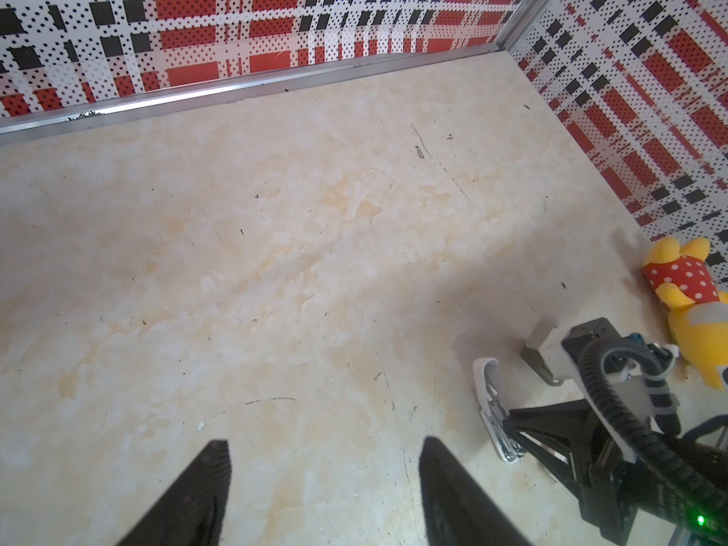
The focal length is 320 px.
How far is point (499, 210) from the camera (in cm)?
49.0
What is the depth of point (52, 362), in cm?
26.6
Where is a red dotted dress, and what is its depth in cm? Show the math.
Position in the image: (684, 272)
Edge pixels: (679, 289), (690, 256)
Size in pixels = √((690 - 679)² + (289 - 256)²) = 35 px
Real size ≈ 5.5 cm
Depth = focal length · real size / size in pixels = 320 · 5.5 / 35 = 50.3 cm
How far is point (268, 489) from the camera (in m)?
0.280
